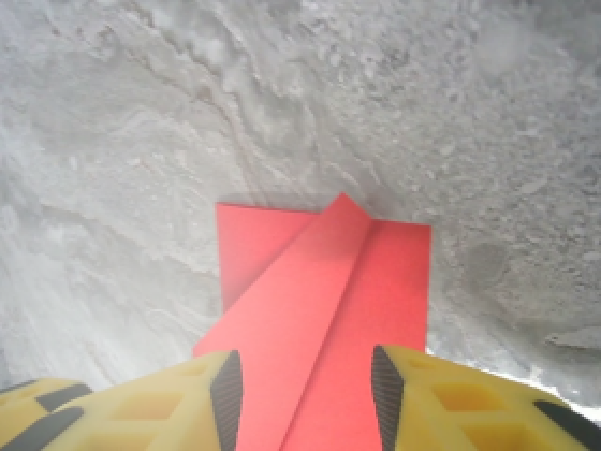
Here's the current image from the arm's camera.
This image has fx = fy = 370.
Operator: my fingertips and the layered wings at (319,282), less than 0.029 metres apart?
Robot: No
